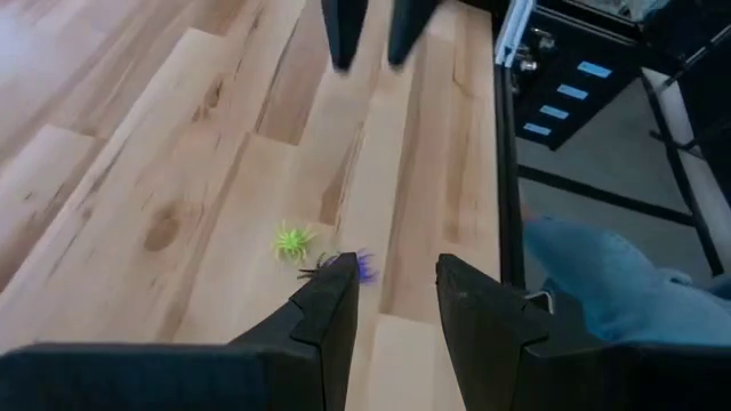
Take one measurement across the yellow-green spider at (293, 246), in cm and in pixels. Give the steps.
Real size ≈ 2.3 cm
Opposite edges: (291, 259), (297, 228)
Size in pixels = √((297 − 291)² + (259 − 228)²) = 32 px
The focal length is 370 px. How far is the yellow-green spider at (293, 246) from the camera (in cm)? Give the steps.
Distance from the camera = focal length × real size ÷ size in pixels = 370 × 2.3 ÷ 32 = 26.6 cm
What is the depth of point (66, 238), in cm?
23.3
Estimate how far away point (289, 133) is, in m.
0.316
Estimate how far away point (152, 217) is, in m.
0.253
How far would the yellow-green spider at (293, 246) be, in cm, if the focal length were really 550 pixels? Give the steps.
Distance from the camera = focal length × real size ÷ size in pixels = 550 × 2.3 ÷ 32 = 39.5 cm
